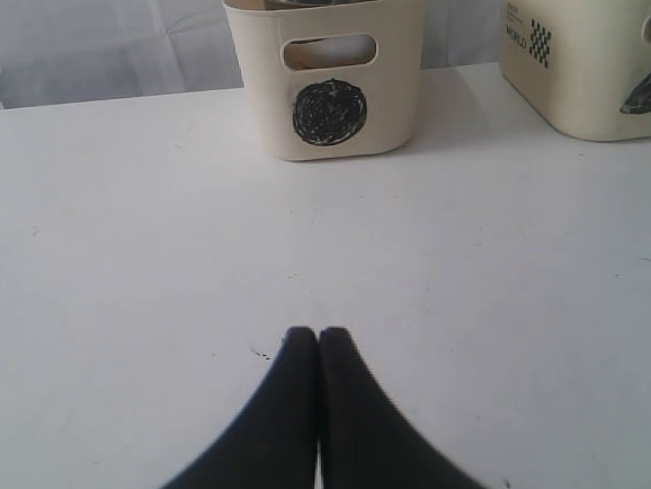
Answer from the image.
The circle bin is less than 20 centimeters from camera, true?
no

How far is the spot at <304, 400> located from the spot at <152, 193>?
approx. 45.3 centimeters

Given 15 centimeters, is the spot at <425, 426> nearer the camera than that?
no

